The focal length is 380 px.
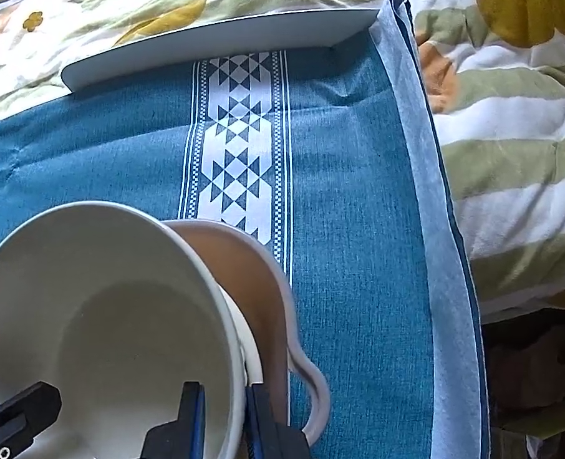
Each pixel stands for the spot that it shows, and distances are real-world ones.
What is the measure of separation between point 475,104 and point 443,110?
0.152 feet

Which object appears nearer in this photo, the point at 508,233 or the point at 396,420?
the point at 396,420

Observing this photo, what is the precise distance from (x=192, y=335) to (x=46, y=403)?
0.195 ft

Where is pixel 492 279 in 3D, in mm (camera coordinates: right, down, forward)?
(244, 45, 395)

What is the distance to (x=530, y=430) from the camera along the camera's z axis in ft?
1.702

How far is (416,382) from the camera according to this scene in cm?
16.0

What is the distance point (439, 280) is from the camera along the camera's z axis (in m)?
0.158

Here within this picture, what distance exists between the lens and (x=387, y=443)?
15.1cm

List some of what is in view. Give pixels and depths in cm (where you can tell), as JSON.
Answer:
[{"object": "tan bowl", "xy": [252, 279]}, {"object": "floral quilt", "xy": [532, 135]}, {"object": "white bowl", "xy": [102, 341], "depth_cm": 13.3}]

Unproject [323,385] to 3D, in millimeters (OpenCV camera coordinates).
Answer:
(14, 49, 115)

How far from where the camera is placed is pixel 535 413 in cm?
58.2

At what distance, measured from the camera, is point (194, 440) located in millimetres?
77

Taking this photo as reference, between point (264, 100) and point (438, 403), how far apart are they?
200 mm

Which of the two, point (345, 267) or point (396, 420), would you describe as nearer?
point (396, 420)

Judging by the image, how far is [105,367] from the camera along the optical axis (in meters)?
0.131

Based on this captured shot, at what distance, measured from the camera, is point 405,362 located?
165 millimetres

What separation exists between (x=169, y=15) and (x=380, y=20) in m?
0.442
